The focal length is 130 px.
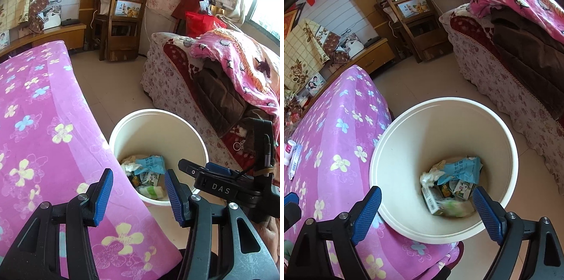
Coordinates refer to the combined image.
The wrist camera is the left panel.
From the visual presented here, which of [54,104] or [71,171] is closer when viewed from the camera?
[71,171]

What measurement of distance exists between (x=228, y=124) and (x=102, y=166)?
479 mm

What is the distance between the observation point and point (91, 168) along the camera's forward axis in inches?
6.67

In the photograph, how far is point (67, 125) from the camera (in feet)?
0.640

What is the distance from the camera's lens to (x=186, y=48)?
1.620 feet

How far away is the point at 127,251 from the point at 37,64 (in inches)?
20.67

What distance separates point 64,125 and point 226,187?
0.243m

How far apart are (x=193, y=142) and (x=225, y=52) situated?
0.385 metres

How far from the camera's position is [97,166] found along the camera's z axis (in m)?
0.173

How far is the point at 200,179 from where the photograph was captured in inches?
5.19

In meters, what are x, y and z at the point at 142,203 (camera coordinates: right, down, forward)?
(0.003, 0.084, 0.162)

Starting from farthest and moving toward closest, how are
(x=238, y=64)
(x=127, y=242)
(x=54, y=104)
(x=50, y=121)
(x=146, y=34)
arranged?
1. (x=146, y=34)
2. (x=238, y=64)
3. (x=54, y=104)
4. (x=50, y=121)
5. (x=127, y=242)

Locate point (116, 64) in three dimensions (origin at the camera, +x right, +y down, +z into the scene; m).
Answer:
(-0.240, -0.757, 1.167)

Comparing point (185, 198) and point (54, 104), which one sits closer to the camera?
point (185, 198)

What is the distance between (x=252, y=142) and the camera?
0.369m

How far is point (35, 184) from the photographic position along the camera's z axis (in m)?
0.133

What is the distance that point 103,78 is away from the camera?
0.997 m

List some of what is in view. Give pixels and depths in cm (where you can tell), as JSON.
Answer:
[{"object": "green-and-white tissue pack", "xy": [153, 191], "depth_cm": 45.3}, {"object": "wooden chair", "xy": [119, 28], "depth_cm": 107.4}, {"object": "cream round trash bin", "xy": [192, 138], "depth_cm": 37.7}, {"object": "table", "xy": [22, 133]}]
